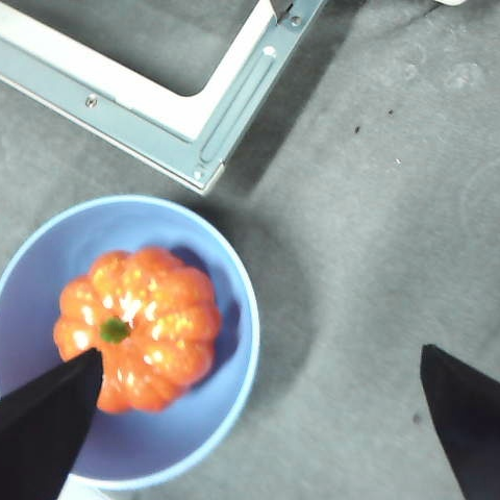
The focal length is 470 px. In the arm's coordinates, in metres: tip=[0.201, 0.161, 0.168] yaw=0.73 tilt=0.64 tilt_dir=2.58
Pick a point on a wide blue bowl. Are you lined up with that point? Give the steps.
Wide blue bowl: pixel (132, 450)
Going straight down, the gripper lands at: (311, 363)
Gap right in the image ≈ -0.085 m
Gap up in the image ≈ -0.043 m
Image right, in the arm's axes = (cos(yaw), sin(yaw)) = (cos(0.73), sin(0.73)) = (0.745, 0.667)
Image up, in the arm's axes = (-sin(yaw), cos(yaw)) = (-0.667, 0.745)
Move = gap right × image right + gap up × image up = -0.085 × (0.745, 0.667) + (-0.043) × (-0.667, 0.745) = (-0.035, -0.089) m
Goal = tip + move = (0.201, 0.161) + (-0.035, -0.089) = (0.166, 0.072) m
Distance to move = √((-0.035)² + (-0.089)²) = 0.096 m
Lined up (within 0.02 m)? 0.096 ≥ 0.02, so no
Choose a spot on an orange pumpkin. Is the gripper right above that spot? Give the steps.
Orange pumpkin: pixel (142, 306)
Going straight down, the gripper lands at: (311, 363)
Gap right in the image ≈ -0.074 m
Gap up in the image ≈ 0.025 m
Image right, in the arm's axes = (cos(yaw), sin(yaw)) = (cos(0.73), sin(0.73)) = (0.745, 0.667)
Image up, in the arm's axes = (-sin(yaw), cos(yaw)) = (-0.667, 0.745)
Move = gap right × image right + gap up × image up = -0.074 × (0.745, 0.667) + 0.025 × (-0.667, 0.745) = (-0.072, -0.031) m
Goal = tip + move = (0.201, 0.161) + (-0.072, -0.031) = (0.129, 0.130) m
Distance to move = √((-0.072)² + (-0.031)²) = 0.078 m
Lined up (within 0.02 m)? 0.078 ≥ 0.02, so no
